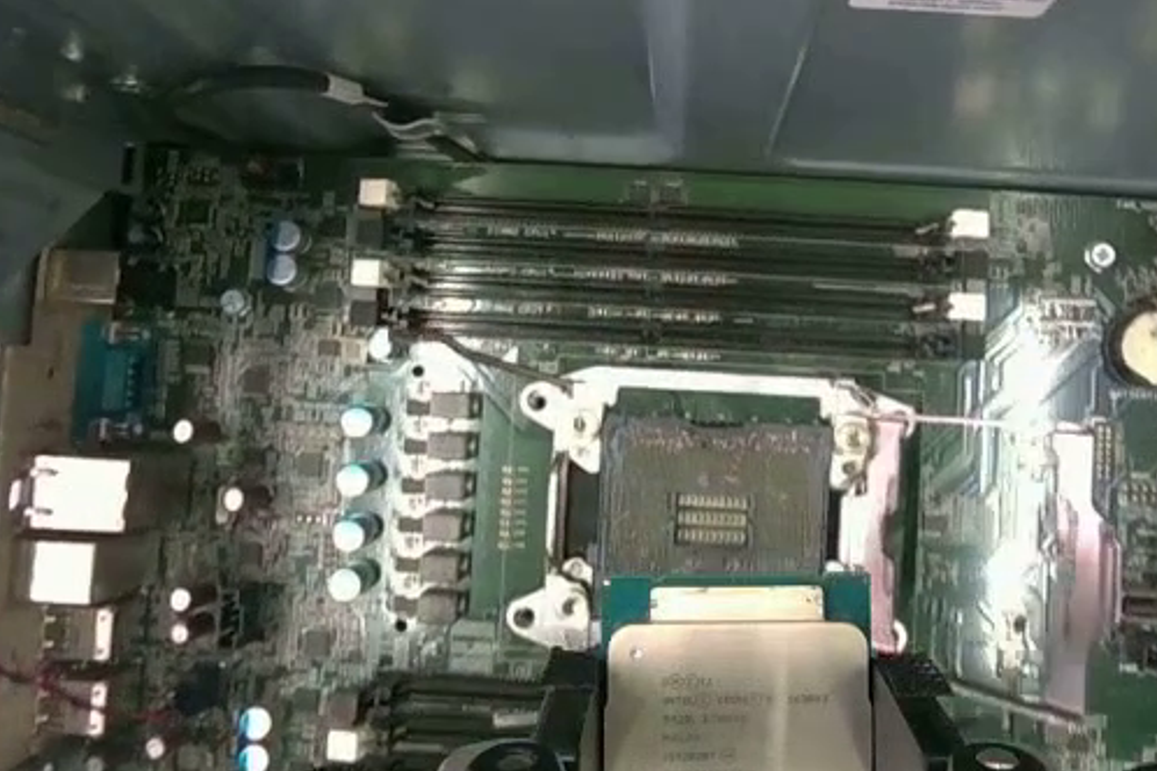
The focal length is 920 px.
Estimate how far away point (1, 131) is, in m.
0.17
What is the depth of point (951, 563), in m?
0.24
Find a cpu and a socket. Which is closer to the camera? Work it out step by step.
Cpu: at (737, 730), depth ~ 14.4 cm
Socket: at (714, 502), depth ~ 23.7 cm
Compare the depths: 14.4 < 23.7
Closer: cpu
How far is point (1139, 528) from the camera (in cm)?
24.1
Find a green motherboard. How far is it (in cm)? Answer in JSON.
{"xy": [293, 349], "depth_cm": 24.4}
